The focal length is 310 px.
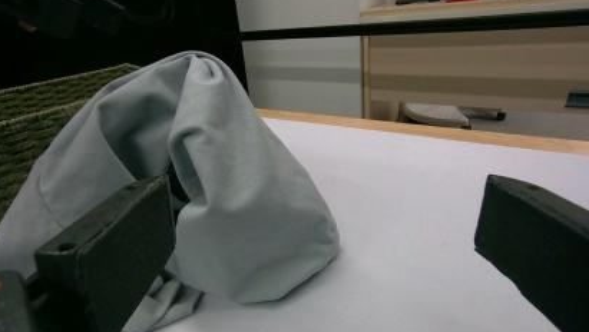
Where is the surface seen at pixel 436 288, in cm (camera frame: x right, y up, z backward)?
(10.4, -9.0, -22.7)

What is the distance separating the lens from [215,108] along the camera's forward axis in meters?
0.212

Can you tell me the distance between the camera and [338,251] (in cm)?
27.2

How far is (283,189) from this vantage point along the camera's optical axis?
22.3cm

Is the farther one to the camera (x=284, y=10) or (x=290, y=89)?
(x=290, y=89)

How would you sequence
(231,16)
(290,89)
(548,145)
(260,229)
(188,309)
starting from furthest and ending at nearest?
(290,89) → (231,16) → (548,145) → (188,309) → (260,229)

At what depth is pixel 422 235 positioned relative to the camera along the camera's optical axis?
0.910ft

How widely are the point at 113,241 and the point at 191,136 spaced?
14.0cm

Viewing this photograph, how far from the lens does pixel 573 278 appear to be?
0.066m

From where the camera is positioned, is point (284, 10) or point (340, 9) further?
point (284, 10)

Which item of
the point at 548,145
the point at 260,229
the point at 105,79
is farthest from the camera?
the point at 105,79

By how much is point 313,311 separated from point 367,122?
426 millimetres

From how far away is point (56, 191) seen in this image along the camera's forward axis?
20.7cm

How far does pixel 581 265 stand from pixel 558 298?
0.036 feet

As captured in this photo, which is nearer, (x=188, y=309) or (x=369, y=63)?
(x=188, y=309)

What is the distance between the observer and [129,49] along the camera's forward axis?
56.99 inches

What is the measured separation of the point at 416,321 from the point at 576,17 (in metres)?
1.045

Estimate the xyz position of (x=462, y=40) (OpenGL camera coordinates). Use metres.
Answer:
(0.695, 0.520, -1.274)

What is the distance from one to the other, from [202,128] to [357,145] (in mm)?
298

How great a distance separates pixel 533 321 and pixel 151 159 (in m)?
0.281

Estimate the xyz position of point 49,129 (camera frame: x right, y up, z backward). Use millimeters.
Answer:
(-273, 41, -345)

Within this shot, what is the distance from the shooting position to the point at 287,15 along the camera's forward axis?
1.612 meters

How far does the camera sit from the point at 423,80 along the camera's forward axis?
4.723 ft
